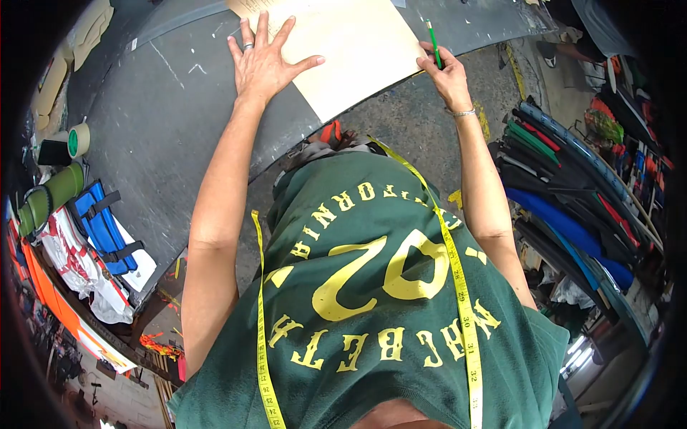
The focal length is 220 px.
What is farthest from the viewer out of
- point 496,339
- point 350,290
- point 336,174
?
point 336,174

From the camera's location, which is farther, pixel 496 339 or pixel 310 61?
pixel 310 61

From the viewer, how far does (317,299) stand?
20.3cm

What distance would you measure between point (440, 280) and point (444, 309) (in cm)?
3.0

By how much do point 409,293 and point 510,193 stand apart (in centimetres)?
221.1

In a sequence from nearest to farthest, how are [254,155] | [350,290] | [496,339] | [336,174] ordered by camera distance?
[496,339]
[350,290]
[336,174]
[254,155]

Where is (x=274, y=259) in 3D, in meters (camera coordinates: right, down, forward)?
(-0.098, 0.048, 0.284)

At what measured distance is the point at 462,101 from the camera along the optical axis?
304 mm

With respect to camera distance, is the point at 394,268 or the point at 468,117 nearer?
the point at 394,268

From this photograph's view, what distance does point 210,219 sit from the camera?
251 mm

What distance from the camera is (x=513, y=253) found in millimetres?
269

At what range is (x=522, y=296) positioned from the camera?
0.207m

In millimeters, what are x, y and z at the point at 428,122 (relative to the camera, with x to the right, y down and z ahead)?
(528, -673, 1269)

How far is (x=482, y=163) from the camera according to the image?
1.016ft

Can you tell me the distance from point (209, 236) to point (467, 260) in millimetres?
313

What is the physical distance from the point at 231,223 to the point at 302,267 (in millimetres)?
135

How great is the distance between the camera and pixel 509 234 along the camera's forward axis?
297 millimetres

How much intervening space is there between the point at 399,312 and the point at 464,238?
0.140 metres

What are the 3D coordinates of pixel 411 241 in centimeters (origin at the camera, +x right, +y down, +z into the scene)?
(7.3, 1.9, 24.6)

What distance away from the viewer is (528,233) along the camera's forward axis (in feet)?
6.004

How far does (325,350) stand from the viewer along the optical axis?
0.500ft

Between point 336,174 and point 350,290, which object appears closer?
point 350,290

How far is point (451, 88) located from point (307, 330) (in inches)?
16.29
